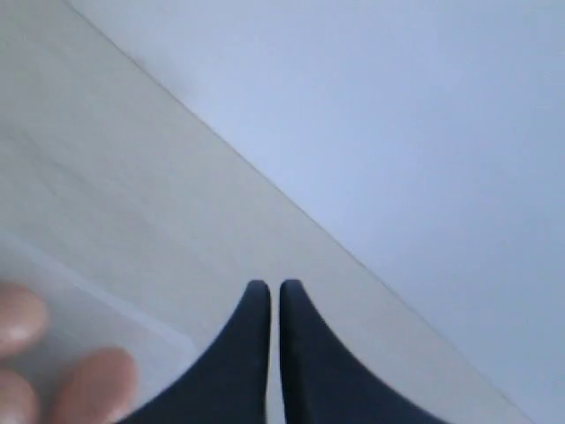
The direct distance between the surface at x=350, y=266 and the surface at x=350, y=158 works out to 14.0 centimeters.
Taking depth into account, the surface at x=269, y=26 and the surface at x=504, y=195 are 25.9 centimeters apart.
The camera's distance to the surface at x=232, y=28 comes out to 35.5 centimeters.
The direct distance between the surface at x=455, y=406 and the surface at x=232, y=28 works out to 49.1 centimeters.
